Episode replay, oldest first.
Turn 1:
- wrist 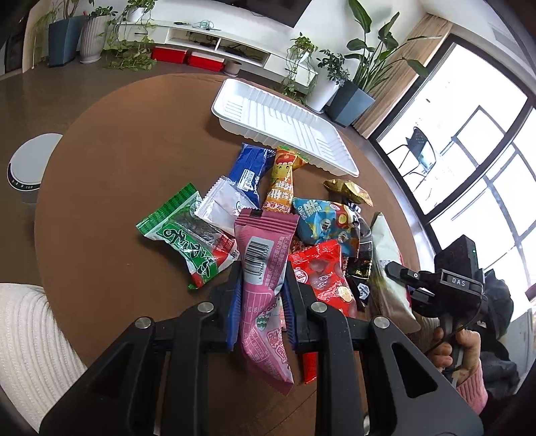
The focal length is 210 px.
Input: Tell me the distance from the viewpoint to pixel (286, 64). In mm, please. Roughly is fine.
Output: It's about 1456 millimetres away.
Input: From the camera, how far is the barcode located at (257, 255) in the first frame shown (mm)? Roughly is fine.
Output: Roughly 100 millimetres.
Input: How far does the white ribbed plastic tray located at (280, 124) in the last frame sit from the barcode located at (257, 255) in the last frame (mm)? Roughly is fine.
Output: approx 329 millimetres
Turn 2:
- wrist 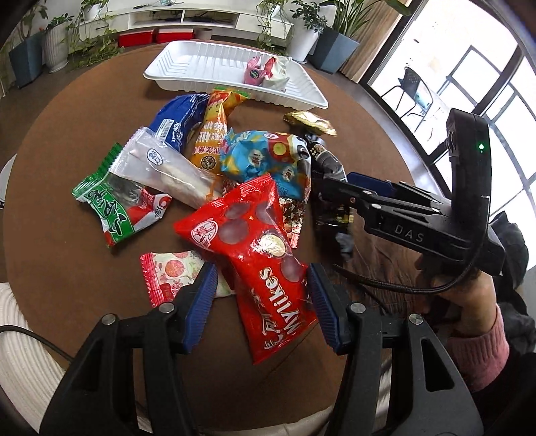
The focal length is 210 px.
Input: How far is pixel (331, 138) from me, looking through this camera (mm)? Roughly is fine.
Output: Pixel (331, 138) sits about 273 millimetres away.
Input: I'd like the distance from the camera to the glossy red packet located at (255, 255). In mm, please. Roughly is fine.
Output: Estimated at 107 millimetres.
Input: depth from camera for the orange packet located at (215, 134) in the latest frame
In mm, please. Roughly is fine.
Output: About 158 millimetres.
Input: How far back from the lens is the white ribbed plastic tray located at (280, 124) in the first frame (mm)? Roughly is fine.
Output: Approximately 365 millimetres.
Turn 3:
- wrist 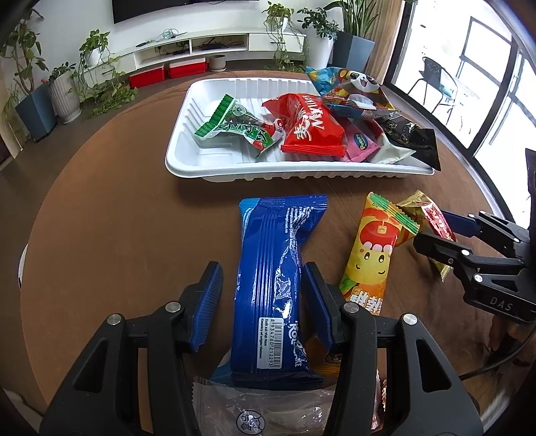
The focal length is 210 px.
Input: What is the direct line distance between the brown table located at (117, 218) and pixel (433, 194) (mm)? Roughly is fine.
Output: Just about 338 millimetres.
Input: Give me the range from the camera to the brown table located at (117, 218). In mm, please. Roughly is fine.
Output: Estimated at 139 millimetres.
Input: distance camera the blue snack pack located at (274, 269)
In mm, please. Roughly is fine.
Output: The camera is 98 millimetres from the blue snack pack located at (274, 269).
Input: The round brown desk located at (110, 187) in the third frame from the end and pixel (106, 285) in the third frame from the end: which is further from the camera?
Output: The round brown desk located at (110, 187) in the third frame from the end, it's more distant.
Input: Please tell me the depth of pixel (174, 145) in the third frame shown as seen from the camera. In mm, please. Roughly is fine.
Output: Around 145 millimetres.
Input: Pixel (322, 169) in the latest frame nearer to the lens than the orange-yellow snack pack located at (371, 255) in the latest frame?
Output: nope
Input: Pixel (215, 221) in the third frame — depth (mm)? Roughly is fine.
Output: It's about 145 millimetres away.
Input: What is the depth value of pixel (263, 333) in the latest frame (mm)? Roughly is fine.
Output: Somewhere near 79 millimetres.
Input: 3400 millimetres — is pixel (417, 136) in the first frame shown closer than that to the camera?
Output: yep
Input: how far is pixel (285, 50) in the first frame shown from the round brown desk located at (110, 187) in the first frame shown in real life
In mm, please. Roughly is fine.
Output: It comes to 2091 millimetres.
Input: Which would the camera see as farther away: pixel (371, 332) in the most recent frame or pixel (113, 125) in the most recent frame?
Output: It's pixel (113, 125) in the most recent frame.
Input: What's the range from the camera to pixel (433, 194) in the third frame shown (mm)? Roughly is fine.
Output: Depth: 192 millimetres.
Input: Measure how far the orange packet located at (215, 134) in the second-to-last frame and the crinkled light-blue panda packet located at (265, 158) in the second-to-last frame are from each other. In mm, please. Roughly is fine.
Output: Around 53 millimetres, point to point.
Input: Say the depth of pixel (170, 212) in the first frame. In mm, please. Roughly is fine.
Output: Somewhere near 156 millimetres.
